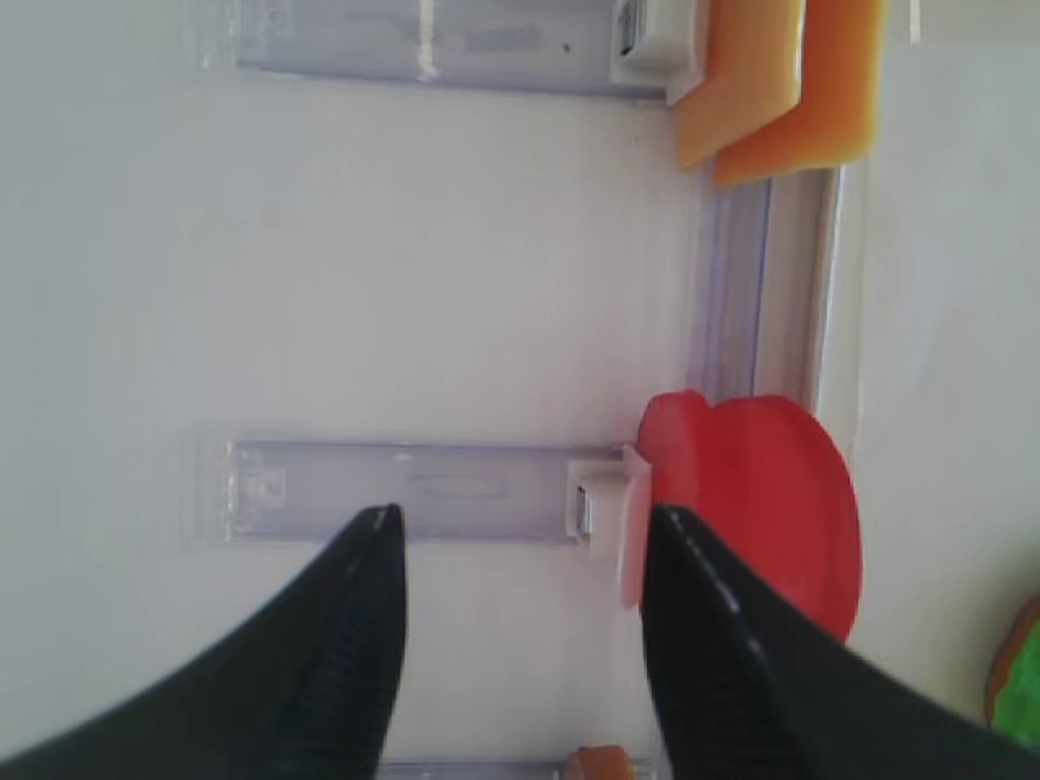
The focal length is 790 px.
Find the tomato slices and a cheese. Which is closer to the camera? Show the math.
Tomato slices: at (764, 506), depth ≈ 21.2 cm
Cheese: at (780, 83), depth ≈ 18.1 cm
Depths: 18.1 < 21.2
Closer: cheese
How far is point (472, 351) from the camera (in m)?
0.269
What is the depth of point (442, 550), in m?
0.275
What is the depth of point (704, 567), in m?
0.096
